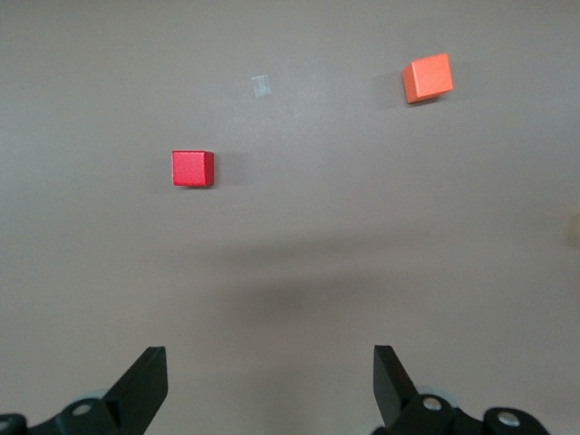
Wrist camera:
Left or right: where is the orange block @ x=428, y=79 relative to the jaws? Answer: Right
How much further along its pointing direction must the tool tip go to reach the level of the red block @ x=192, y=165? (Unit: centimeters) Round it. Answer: 34 centimeters
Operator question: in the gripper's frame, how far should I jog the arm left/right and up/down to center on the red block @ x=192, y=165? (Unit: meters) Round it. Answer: 0.13 meters left, then 0.11 meters up
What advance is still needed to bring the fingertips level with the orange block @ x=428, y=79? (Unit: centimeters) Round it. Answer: 33 centimeters
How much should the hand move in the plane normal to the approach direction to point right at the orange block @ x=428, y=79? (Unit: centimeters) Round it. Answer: 19 centimeters right, then 23 centimeters up
